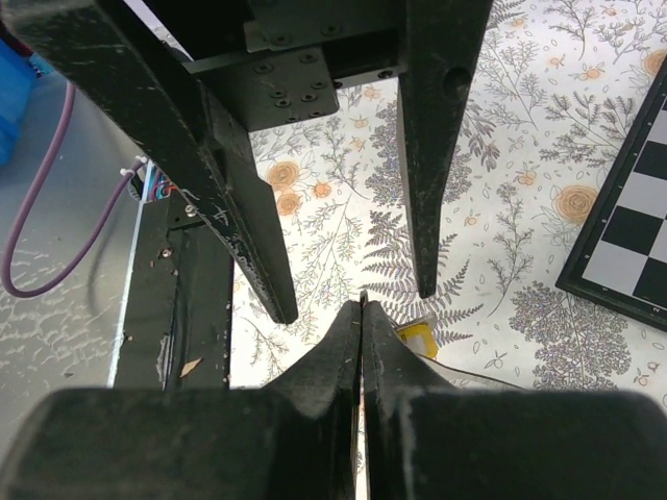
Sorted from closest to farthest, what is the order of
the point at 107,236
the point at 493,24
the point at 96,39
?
the point at 96,39 < the point at 493,24 < the point at 107,236

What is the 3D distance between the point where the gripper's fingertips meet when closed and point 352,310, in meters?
0.016

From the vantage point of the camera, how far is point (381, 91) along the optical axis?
52.0 cm

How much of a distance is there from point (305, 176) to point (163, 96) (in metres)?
0.388

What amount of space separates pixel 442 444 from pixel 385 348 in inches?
2.77

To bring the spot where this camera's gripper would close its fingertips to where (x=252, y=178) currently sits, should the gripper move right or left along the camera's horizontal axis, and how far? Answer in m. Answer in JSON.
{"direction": "left", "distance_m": 0.038}

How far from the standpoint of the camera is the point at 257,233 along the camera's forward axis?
15.3 cm

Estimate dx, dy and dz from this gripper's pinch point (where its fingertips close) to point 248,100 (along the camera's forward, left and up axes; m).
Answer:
(0.010, 0.039, 0.072)

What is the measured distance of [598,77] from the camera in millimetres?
434

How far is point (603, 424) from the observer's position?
1.19 inches

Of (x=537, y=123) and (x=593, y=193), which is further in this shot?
(x=537, y=123)

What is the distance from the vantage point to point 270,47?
133 millimetres

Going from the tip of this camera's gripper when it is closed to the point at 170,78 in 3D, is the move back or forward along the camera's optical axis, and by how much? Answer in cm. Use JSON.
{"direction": "back", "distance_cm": 3.6}

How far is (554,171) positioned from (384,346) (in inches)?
14.58

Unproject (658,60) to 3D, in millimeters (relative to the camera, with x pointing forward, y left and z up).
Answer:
(420, -320, 187)

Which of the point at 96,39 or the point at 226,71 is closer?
the point at 96,39

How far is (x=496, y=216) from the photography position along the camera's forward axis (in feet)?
1.317

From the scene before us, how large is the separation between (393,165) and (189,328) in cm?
26.3

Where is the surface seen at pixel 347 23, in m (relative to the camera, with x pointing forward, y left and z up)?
(0.129, -0.004, 0.065)

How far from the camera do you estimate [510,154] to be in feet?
1.397

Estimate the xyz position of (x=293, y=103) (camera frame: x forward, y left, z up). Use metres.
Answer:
(0.166, 0.014, 0.053)

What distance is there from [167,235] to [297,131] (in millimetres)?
189

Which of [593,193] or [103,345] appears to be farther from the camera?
[103,345]

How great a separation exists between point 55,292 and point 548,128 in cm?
56.4

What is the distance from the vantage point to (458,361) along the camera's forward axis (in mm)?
354

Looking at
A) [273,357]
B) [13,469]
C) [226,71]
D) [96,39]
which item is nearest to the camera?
[13,469]

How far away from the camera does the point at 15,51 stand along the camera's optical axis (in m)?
0.775
